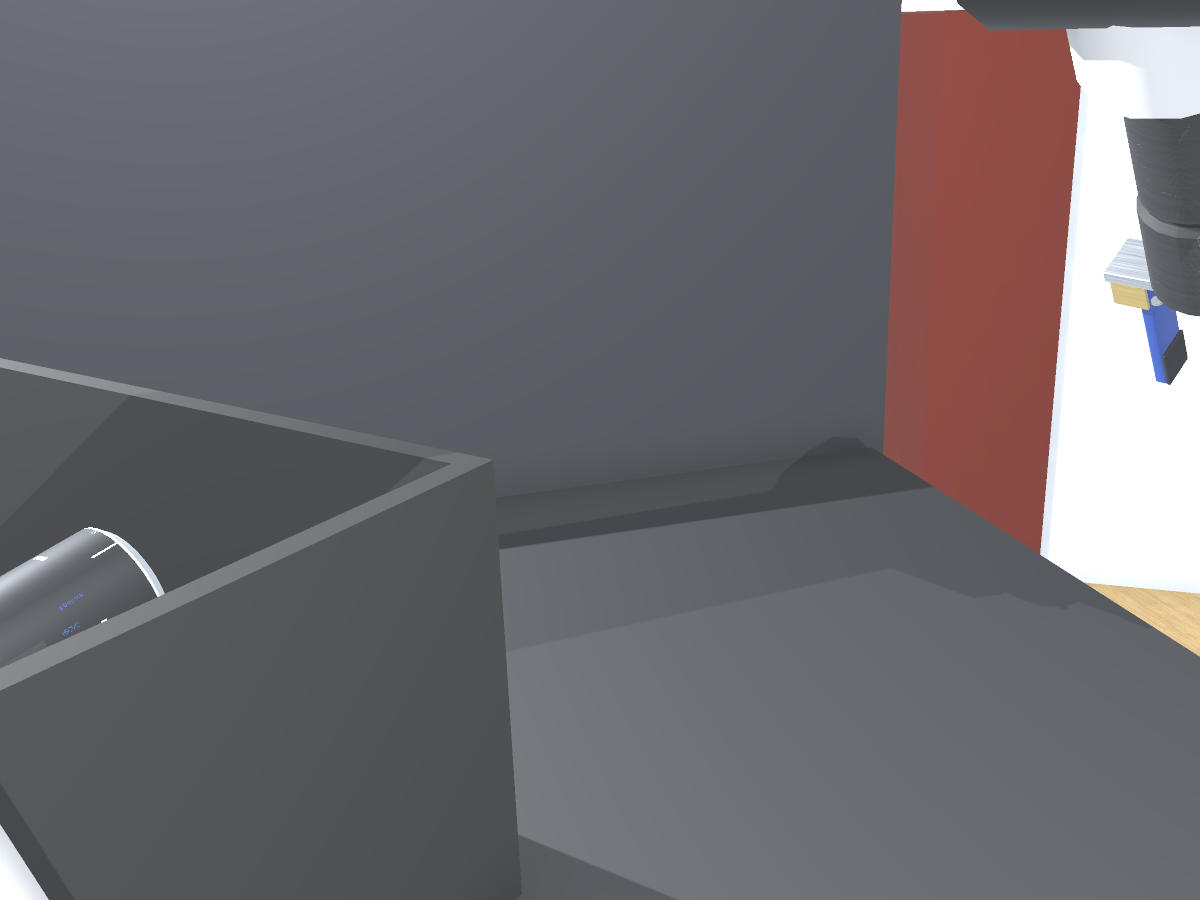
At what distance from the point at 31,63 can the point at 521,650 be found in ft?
1.786

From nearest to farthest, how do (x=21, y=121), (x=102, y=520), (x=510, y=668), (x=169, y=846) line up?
1. (x=169, y=846)
2. (x=102, y=520)
3. (x=510, y=668)
4. (x=21, y=121)

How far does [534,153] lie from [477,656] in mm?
578

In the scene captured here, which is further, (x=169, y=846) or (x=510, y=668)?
(x=510, y=668)

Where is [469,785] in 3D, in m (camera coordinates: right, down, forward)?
(-0.057, 0.147, 0.550)

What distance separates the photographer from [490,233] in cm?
102.6

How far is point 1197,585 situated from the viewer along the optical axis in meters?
2.748

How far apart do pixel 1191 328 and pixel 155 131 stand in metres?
2.263

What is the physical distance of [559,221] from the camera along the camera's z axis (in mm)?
1038

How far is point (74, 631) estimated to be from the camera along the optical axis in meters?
0.436

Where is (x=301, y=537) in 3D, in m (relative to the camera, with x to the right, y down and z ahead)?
(-0.108, 0.032, 0.454)

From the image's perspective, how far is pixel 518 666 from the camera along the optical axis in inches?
31.90

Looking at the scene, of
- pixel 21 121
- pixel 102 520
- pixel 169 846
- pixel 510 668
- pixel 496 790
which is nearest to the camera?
pixel 169 846

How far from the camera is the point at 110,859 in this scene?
1.301 ft

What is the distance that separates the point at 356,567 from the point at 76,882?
0.140 metres

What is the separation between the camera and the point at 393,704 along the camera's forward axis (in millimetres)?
499

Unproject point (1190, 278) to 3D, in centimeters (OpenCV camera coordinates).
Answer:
(23.3, -6.8, 49.5)

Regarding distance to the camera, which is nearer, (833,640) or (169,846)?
(169,846)

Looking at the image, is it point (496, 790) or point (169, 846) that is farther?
point (496, 790)

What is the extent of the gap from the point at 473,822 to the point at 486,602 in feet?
0.333

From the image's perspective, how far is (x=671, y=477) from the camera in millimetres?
1131

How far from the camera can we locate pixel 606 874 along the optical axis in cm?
61.1

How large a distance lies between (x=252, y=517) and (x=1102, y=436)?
2.443 meters
